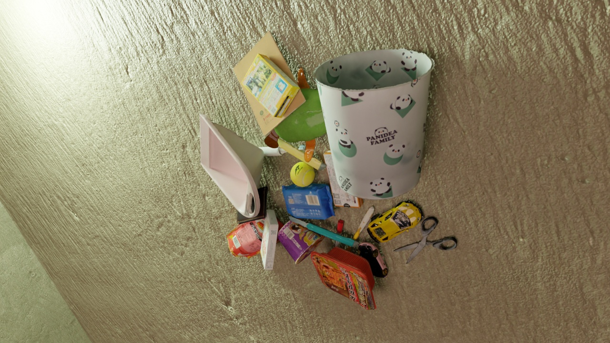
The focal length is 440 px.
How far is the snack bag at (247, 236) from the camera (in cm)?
135.7
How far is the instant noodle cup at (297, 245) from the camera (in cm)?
124.1
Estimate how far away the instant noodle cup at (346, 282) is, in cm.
119.0
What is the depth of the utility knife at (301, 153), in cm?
112.8
